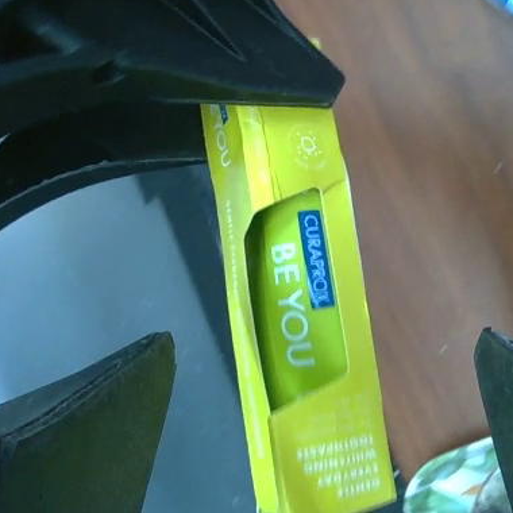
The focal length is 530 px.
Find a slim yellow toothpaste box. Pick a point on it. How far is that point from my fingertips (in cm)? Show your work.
Where the fingertips would meet: pixel (324, 336), depth ≈ 14.9 cm
Slim yellow toothpaste box: pixel (299, 315), depth ≈ 17.3 cm
Ahead = object depth − fingertip depth = 17.3 − 14.9 = 2.4 cm
Right of the fingertips ≈ -0.8 cm
Down from the fingertips ≈ -0.4 cm
Total distance = √(ahead² + right² + down²) = √(2.4² + (-0.8)² + (-0.4)²) = 2.6 cm
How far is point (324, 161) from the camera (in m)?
0.175
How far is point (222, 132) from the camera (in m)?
0.181
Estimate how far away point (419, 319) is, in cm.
36.2
